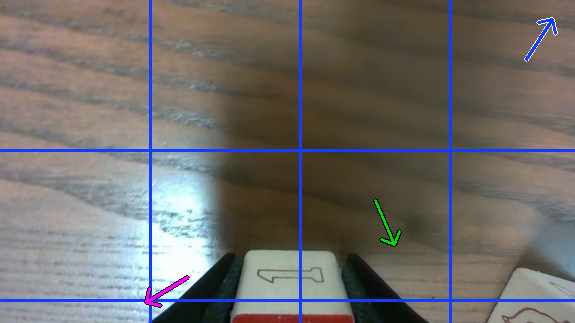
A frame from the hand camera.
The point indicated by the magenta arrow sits 102 millimeters from the camera.
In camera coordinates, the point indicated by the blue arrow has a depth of 85 millimeters.
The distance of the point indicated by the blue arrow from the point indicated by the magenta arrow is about 155 millimeters.
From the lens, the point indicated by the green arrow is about 99 millimeters away.
